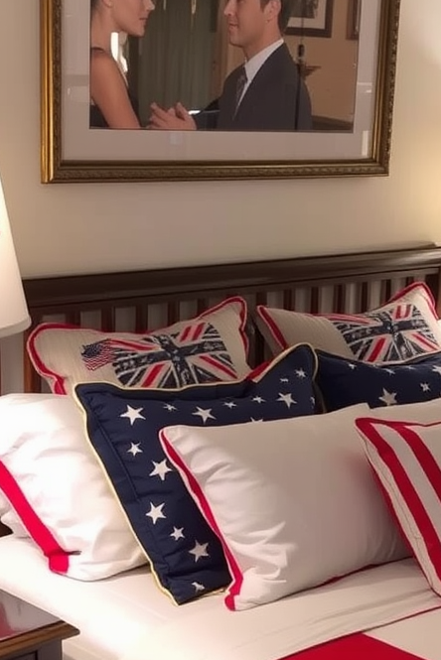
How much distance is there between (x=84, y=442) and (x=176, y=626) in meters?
0.42

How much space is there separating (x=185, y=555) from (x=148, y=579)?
109 millimetres

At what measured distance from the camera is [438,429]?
2.18m

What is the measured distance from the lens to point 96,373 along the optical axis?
7.66 ft

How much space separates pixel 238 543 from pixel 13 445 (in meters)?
0.46

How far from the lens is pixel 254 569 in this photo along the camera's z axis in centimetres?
201

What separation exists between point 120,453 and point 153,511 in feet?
0.38

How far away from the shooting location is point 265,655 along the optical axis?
5.93 feet

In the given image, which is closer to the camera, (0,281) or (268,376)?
(0,281)

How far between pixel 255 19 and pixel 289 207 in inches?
17.0

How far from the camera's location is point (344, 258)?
293 cm

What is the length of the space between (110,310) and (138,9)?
23.7 inches

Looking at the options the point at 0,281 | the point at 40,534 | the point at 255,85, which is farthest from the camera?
the point at 255,85

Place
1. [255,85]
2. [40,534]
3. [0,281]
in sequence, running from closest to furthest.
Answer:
[0,281] → [40,534] → [255,85]

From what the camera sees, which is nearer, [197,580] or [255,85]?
[197,580]

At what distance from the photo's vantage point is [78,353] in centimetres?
236

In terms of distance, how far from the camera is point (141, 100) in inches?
99.8

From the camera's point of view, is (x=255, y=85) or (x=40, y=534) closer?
(x=40, y=534)

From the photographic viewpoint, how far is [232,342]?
256 cm

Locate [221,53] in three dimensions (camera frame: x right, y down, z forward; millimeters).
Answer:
(3, -589, 2660)

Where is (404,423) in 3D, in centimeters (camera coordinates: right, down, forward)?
(33, 17, 221)

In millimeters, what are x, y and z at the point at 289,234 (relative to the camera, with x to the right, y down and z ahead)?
(161, -221, 2887)

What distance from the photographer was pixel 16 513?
7.38 ft
